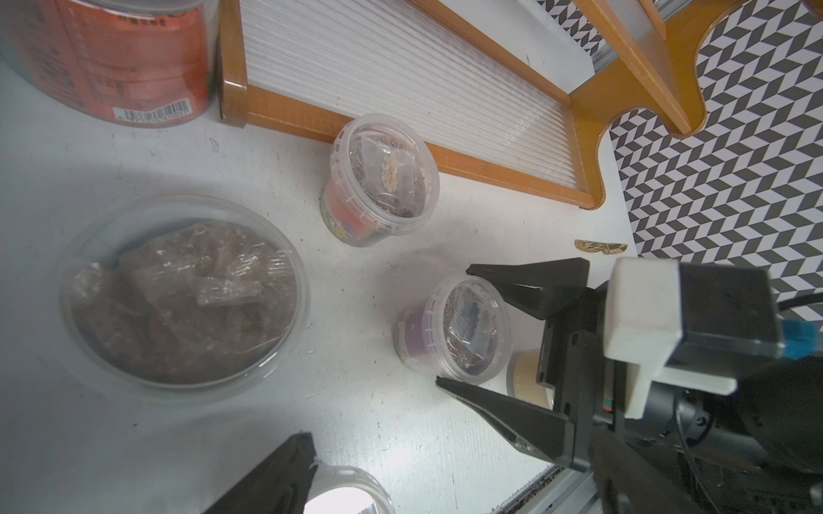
Operator: Locate a seed container and estimate the distance from the camera (cm). If something is missing from the image, reply "can't see it".
Robot: (454, 329), 18.8 centimetres
